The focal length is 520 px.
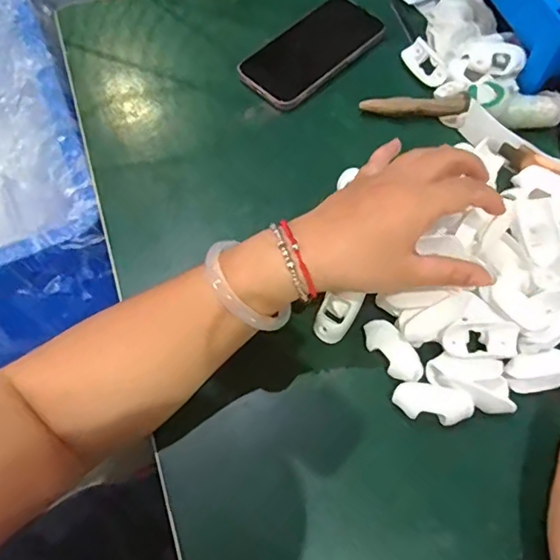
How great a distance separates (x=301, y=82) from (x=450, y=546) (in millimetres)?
398

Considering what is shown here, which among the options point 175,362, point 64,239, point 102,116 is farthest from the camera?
point 102,116

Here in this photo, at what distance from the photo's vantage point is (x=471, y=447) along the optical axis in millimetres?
355

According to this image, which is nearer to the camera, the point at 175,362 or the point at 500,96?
the point at 175,362

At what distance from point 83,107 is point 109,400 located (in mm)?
298

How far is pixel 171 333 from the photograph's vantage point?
1.057ft

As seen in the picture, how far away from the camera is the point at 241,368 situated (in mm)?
371

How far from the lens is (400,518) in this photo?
1.130 ft

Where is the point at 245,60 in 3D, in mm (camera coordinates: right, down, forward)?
(-33, -212, 496)

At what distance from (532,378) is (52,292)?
1.316 feet

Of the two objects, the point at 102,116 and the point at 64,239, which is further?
the point at 102,116

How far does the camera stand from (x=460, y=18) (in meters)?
0.491

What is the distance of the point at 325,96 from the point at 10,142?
295 mm

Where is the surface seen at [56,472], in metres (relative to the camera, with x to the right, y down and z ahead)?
(-0.133, 0.115, 0.318)

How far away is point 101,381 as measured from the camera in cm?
31.9

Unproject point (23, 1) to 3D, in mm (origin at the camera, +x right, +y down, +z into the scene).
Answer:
(-269, -293, 547)

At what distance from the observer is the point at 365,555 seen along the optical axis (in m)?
0.340

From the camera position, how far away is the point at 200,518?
1.135 feet

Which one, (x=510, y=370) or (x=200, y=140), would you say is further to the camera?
(x=200, y=140)

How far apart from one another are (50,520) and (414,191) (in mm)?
452

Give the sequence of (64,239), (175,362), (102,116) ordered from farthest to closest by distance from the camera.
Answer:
(102,116)
(64,239)
(175,362)

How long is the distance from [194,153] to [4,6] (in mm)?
298

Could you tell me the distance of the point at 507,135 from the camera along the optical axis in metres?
0.422
